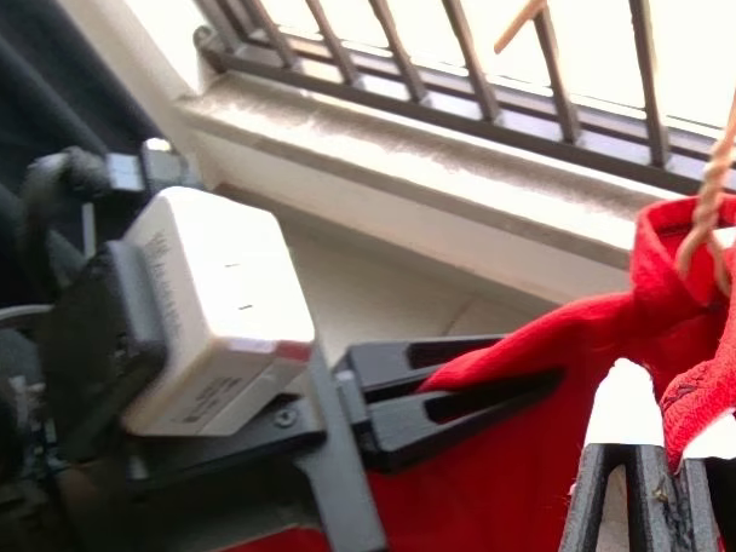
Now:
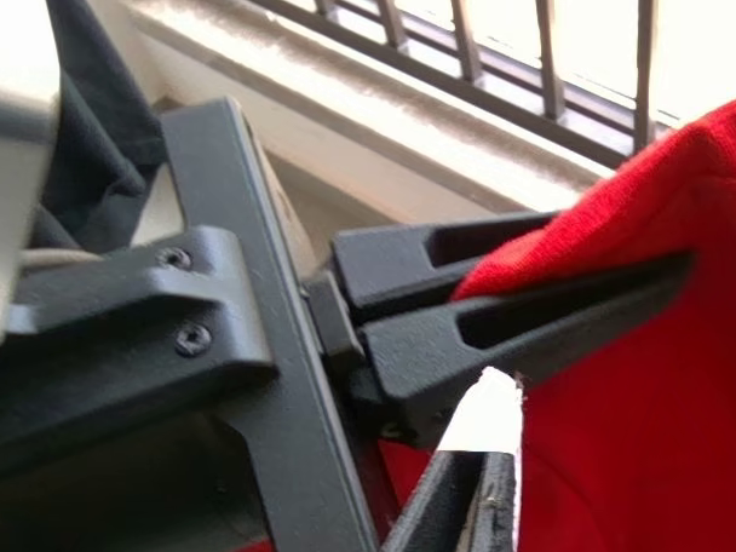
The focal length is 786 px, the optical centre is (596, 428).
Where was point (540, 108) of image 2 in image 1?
[558, 133]
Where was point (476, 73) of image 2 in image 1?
[494, 112]
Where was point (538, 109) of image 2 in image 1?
[556, 135]
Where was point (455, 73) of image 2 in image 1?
[476, 115]
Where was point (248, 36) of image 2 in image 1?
[287, 116]
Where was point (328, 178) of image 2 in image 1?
[376, 232]
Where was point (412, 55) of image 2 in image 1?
[434, 105]
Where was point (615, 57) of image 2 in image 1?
[621, 74]
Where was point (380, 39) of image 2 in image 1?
[403, 96]
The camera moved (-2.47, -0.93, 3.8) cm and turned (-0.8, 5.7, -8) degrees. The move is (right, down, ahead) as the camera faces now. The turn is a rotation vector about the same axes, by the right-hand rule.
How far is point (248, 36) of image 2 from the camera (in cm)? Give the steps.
In image 1: (287, 116)
Lens distortion: small
Corrected for the turn = (287, 116) rotated by (0.8, -5.7, 8) degrees = (241, 42)
Parallax in x = 241 - 248 = -7 px, too small to triangulate
Depth ≈ 116.8 cm
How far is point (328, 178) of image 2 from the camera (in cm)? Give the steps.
In image 1: (376, 232)
Lens distortion: small
Corrected for the turn = (376, 232) rotated by (0.8, -5.7, 8) degrees = (320, 178)
Parallax in x = 320 - 328 = -8 px, too small to triangulate
Depth ≈ 124.8 cm
